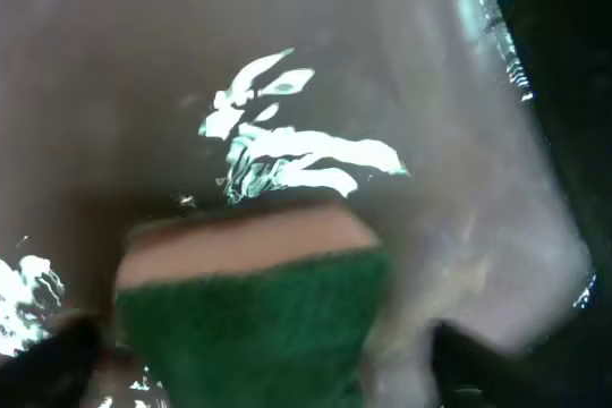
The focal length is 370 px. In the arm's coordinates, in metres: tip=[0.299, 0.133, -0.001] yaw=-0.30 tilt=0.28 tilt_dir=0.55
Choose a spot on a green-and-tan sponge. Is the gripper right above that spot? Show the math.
Green-and-tan sponge: pixel (251, 300)
Spot straight below the gripper: (253, 319)
Error right in the image ≈ -0.005 m
Error up in the image ≈ 0.020 m
Image right, in the arm's axes = (cos(yaw), sin(yaw)) = (cos(-0.30), sin(-0.30)) = (0.955, -0.296)
Image up, in the arm's axes = (-sin(yaw), cos(yaw)) = (0.296, 0.955)
Move = error right × image right + error up × image up = -0.005 × (0.955, -0.296) + 0.020 × (0.296, 0.955) = (0.001, 0.021) m
New position = tip + move = (0.299, 0.133) + (0.001, 0.021) = (0.300, 0.154) m
Distance to move = √(0.001² + 0.021²) = 0.021 m
Lined up (within 0.02 m)? 0.021 ≥ 0.02, so no
